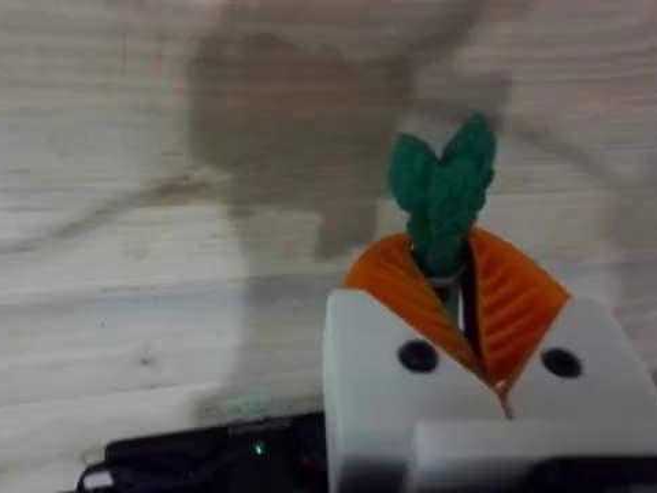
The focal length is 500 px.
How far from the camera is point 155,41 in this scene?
0.153 metres

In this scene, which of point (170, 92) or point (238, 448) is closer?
point (170, 92)

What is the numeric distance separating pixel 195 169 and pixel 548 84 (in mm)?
141

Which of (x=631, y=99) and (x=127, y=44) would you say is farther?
(x=631, y=99)

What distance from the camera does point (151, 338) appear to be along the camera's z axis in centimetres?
23.9

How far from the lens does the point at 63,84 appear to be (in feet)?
0.509

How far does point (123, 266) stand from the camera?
0.679 ft

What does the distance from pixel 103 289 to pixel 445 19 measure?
17.2 centimetres

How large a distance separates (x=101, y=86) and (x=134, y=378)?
0.156m

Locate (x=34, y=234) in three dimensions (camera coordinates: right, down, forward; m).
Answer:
(-0.113, -0.004, 0.187)

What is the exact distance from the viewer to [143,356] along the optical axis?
9.66 inches

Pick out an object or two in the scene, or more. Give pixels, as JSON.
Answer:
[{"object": "vegetable", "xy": [441, 192]}]

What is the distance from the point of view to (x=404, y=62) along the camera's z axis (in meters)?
0.178

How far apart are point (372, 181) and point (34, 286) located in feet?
0.484

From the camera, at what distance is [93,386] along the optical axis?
0.251 m

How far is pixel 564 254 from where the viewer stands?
0.274 meters

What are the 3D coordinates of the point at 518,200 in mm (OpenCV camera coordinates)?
(89, -22, 239)

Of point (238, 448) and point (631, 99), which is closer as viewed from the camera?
point (631, 99)
